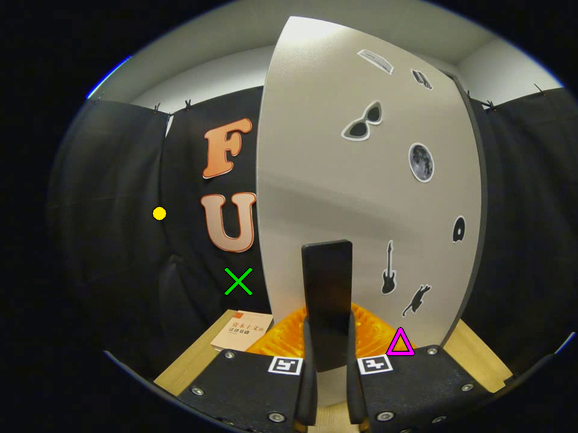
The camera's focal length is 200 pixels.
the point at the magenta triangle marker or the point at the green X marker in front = The point at the magenta triangle marker.
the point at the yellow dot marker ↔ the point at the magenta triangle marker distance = 1.12 m.
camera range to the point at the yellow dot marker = 0.89 m.
